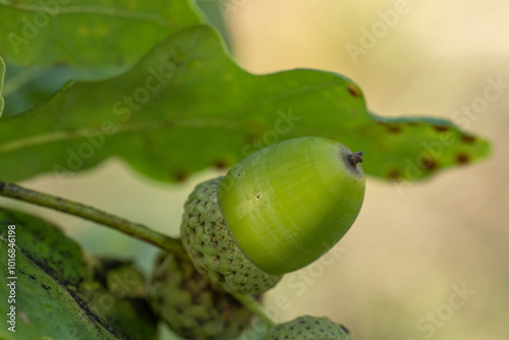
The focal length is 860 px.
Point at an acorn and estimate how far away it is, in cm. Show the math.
Position in the image: (272, 213)
Edges: (192, 262), (361, 158)
Span in pixels = sqrt((361 - 192)^2 + (262 - 158)^2) = 198 px
Real span ≈ 2.8 cm
Depth = focal length * real span / span in pixels = 860 * 2.8 / 198 = 12.2 cm
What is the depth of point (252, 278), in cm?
12.6
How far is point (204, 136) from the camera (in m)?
0.147
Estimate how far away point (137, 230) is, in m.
0.127
